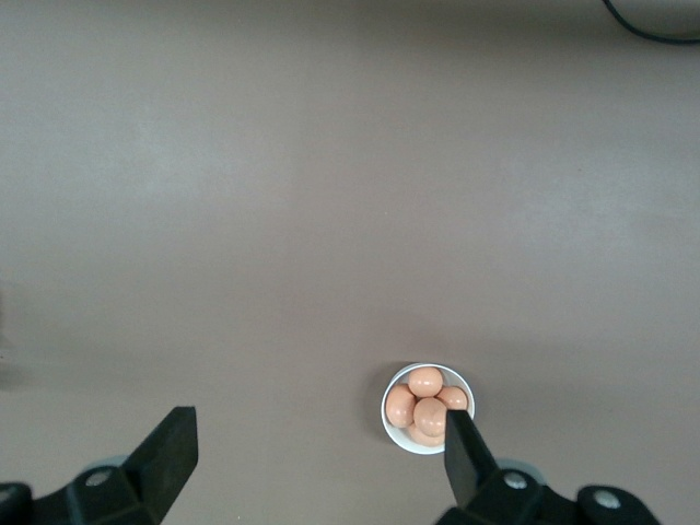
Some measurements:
Q: Could you tell me the width of the brown egg at pixel (423, 380) (centimetres)? Answer in JSON.
A: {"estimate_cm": 4.2}
Q: distance from camera to the brown egg at pixel (423, 380) (centimetres)? Answer in JSON.
A: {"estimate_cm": 52.6}
